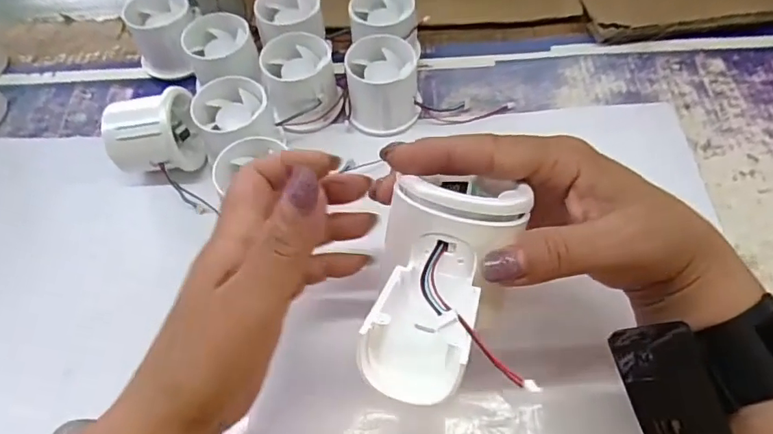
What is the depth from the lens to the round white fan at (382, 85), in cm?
38.7
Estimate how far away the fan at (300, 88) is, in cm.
39.0
